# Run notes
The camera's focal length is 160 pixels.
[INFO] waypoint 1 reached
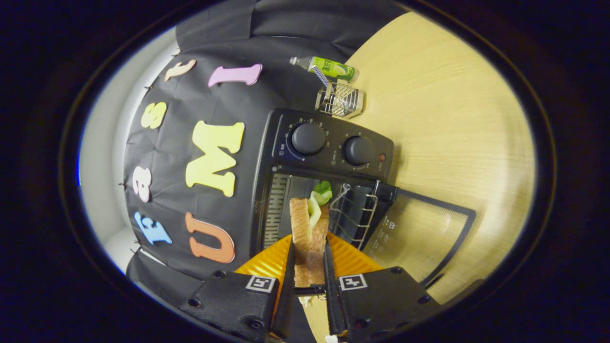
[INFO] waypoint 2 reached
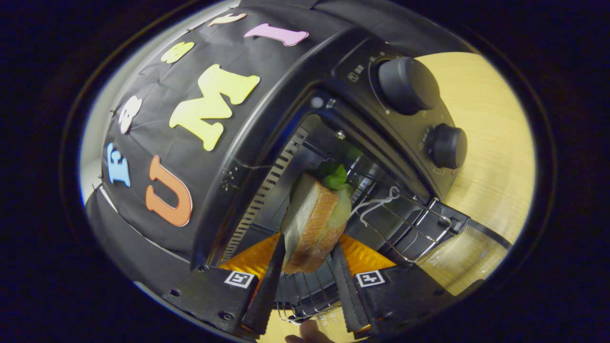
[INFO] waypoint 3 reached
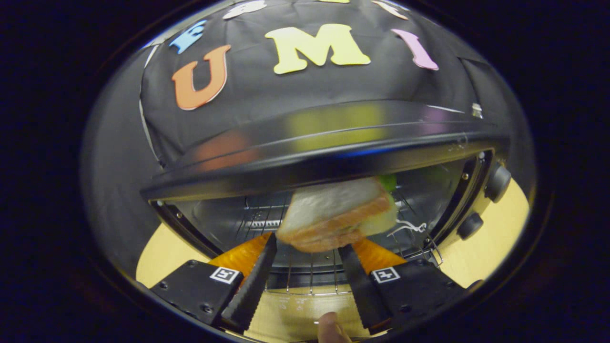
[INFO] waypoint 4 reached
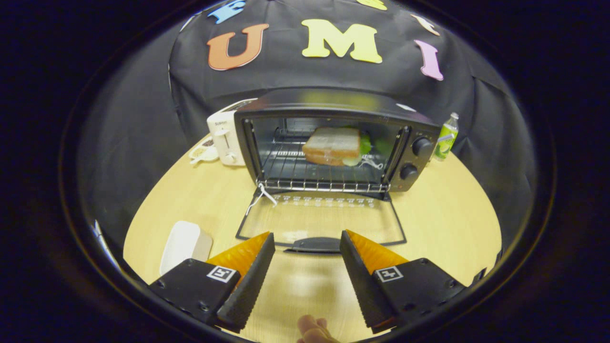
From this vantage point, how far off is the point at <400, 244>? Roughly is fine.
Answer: 217 mm
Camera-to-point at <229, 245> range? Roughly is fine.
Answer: 219 mm
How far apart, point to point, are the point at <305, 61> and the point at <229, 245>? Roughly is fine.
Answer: 705 mm
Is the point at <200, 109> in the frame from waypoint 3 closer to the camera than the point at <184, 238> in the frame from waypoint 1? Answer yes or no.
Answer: yes
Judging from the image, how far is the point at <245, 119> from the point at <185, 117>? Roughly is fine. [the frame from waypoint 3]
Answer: 294 mm
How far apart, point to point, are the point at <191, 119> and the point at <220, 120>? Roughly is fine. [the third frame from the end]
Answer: 144 mm
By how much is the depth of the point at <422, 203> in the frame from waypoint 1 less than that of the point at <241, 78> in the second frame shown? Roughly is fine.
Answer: 248 mm
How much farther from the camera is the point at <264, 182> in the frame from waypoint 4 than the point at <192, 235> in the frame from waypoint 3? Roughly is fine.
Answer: 175 mm
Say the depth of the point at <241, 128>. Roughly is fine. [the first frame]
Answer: 575 mm
